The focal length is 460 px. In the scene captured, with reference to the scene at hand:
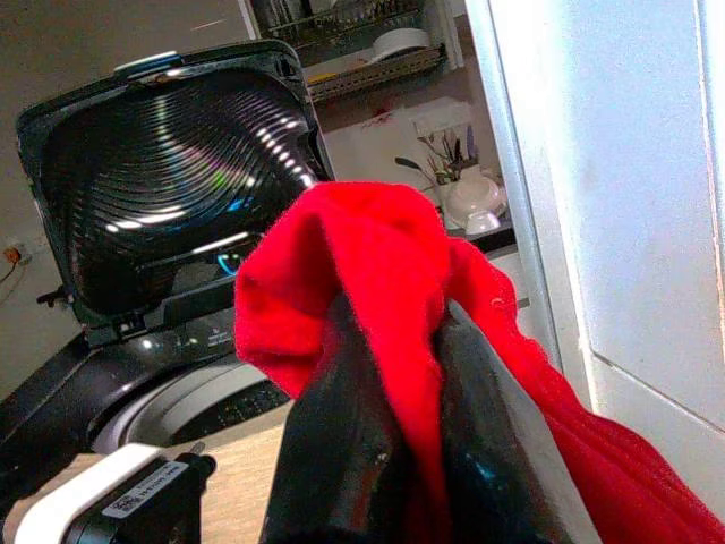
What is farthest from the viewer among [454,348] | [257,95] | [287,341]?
[257,95]

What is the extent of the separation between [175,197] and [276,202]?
15.6 cm

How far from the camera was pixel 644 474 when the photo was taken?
0.082 m

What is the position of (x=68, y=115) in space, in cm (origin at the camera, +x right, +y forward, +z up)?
(-41.2, 64.1, 21.3)

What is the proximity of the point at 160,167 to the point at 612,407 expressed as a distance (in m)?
0.652

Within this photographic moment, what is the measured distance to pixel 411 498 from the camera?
0.059 meters

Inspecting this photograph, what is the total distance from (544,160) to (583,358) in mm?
156

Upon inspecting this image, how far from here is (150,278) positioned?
76.3cm

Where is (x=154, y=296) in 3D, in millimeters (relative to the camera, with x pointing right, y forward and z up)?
(-351, 772, -49)

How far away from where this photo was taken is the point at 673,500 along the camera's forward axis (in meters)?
0.080

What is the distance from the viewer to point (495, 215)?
1054mm

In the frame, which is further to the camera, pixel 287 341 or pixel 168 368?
pixel 168 368

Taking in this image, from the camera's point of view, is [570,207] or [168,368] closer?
[570,207]

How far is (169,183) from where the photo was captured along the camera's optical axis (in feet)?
2.287

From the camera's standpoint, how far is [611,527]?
0.071 metres

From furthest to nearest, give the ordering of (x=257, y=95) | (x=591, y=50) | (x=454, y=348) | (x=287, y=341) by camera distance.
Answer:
(x=257, y=95), (x=591, y=50), (x=287, y=341), (x=454, y=348)

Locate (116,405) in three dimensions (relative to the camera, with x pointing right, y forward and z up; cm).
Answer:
(-41.3, 76.7, -23.2)

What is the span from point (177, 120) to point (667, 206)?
25.07 inches

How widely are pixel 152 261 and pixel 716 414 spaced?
0.737 meters

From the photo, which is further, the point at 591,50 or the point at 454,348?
the point at 591,50

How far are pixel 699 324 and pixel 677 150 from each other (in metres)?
0.091

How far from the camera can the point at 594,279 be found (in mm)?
315

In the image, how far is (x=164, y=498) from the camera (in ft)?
0.465
